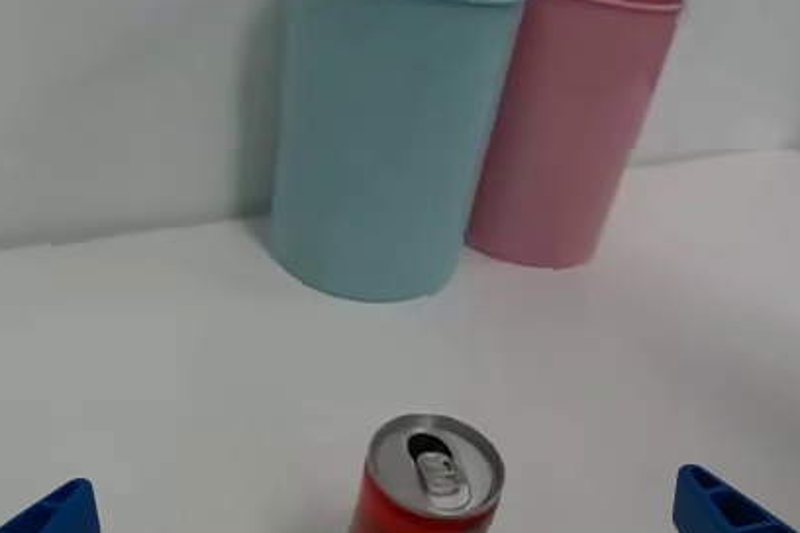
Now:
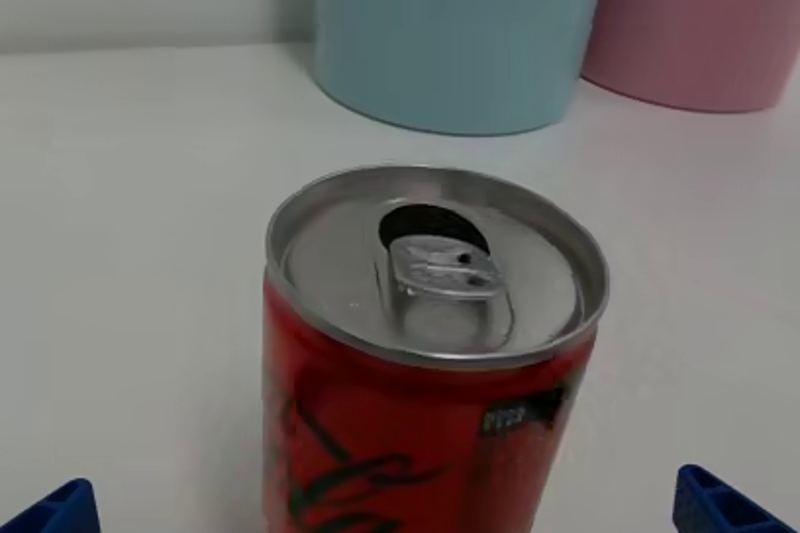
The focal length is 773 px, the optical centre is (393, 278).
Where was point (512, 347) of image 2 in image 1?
[470, 505]
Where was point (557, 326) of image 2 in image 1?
[486, 493]
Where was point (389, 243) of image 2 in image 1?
[415, 457]
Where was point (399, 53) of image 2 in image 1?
[342, 248]
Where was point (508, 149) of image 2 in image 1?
[418, 310]
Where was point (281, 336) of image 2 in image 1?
[378, 504]
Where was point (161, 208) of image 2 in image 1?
[197, 376]
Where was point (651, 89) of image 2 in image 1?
[511, 252]
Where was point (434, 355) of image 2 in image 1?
[445, 512]
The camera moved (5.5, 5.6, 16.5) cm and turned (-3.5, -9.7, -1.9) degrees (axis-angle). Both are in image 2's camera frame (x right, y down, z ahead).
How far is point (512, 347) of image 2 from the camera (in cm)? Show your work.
Same point in image 1: (470, 505)
Lens distortion: small
Corrected for the turn = (470, 505) rotated by (3.5, 9.7, 1.9) degrees = (596, 465)
Shift in y = 465 - 347 = 118 px
Pixels from centre = 465 - 278 = 187 px
Depth = (focal length · move down - pixels from centre · move ahead) / shift = (773 · 5.6 - 187 · 16.5) / 118 = (4328.8 - 3085.5) / 118 = 1243.3 / 118 = 10.5 cm
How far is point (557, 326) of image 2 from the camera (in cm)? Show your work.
Same point in image 1: (486, 493)
Lens distortion: small
Corrected for the turn = (486, 493) rotated by (3.5, 9.7, 1.9) degrees = (614, 455)
Shift in y = 455 - 326 = 129 px
Pixels from centre = 455 - 278 = 177 px
Depth = (focal length · move down - pixels from centre · move ahead) / shift = (773 · 5.6 - 177 · 16.5) / 129 = (4328.8 - 2920.5) / 129 = 1408.3 / 129 = 10.9 cm
